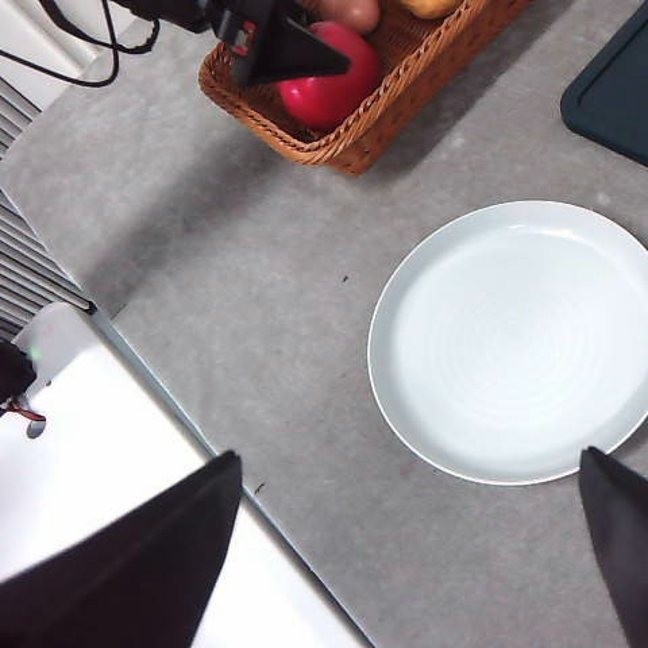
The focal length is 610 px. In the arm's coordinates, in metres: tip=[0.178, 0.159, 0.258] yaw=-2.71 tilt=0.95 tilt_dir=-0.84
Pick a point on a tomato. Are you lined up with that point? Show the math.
Tomato: at (326, 81)
Where the gripper would land, going straight down: (580, 593)
Gap right in the image ≈ -0.126 m
Gap up in the image ≈ 0.342 m
Image right, in the arm's axes = (cos(yaw), sin(yaw)) = (cos(-2.71), sin(-2.71)) = (-0.908, -0.418)
Image up, in the arm's axes = (-sin(yaw), cos(yaw)) = (0.418, -0.908)
Move = gap right × image right + gap up × image up = -0.126 × (-0.908, -0.418) + 0.342 × (0.418, -0.908) = (0.257, -0.258) m
New position = tip + move = (0.178, 0.159) + (0.257, -0.258) = (0.435, -0.099) m
Distance to move = √(0.257² + (-0.258)²) = 0.364 m
Lined up (within 0.02 m)? 0.364 ≥ 0.02, so no
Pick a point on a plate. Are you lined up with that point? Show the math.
Plate: at (521, 339)
Where the gripper would land, going straight down: (580, 593)
Gap right in the image ≈ -0.014 m
Gap up in the image ≈ 0.144 m
Image right, in the arm's axes = (cos(yaw), sin(yaw)) = (cos(-2.71), sin(-2.71)) = (-0.908, -0.418)
Image up, in the arm's axes = (-sin(yaw), cos(yaw)) = (0.418, -0.908)
Move = gap right × image right + gap up × image up = -0.014 × (-0.908, -0.418) + 0.144 × (0.418, -0.908) = (0.073, -0.125) m
New position = tip + move = (0.178, 0.159) + (0.073, -0.125) = (0.251, 0.034) m
Distance to move = √(0.073² + (-0.125)²) = 0.145 m
Lined up (within 0.02 m)? 0.145 ≥ 0.02, so no
